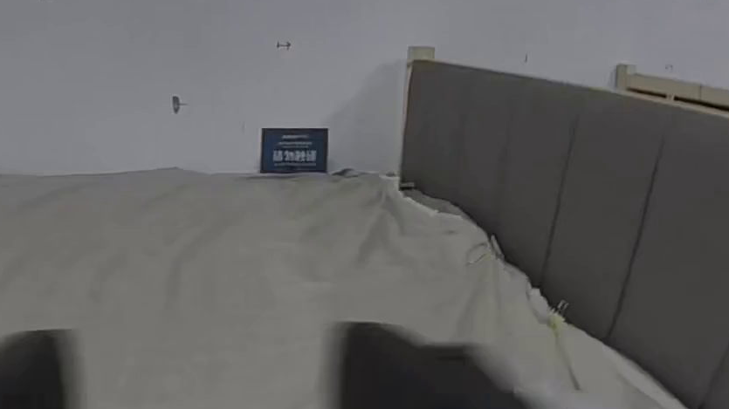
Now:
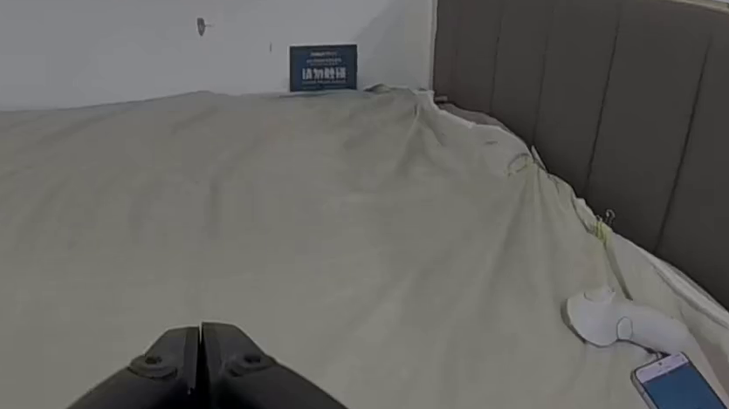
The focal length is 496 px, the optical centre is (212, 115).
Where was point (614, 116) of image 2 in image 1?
[570, 209]
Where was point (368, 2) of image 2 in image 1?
[341, 87]
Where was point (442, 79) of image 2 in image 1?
[410, 165]
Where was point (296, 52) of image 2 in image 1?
[268, 134]
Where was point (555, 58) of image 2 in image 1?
[516, 150]
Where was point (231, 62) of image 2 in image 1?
[204, 140]
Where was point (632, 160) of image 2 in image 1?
[586, 251]
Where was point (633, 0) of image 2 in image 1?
[594, 95]
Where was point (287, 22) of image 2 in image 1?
[261, 103]
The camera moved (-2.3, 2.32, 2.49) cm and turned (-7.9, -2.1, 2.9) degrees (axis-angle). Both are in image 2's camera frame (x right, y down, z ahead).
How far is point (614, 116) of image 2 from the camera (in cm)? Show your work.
In image 1: (570, 209)
Lens distortion: too large to triangulate
Depth ≈ 50.2 cm
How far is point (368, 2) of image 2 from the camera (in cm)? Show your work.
In image 1: (341, 87)
Lens distortion: too large to triangulate
Depth ≈ 120.7 cm
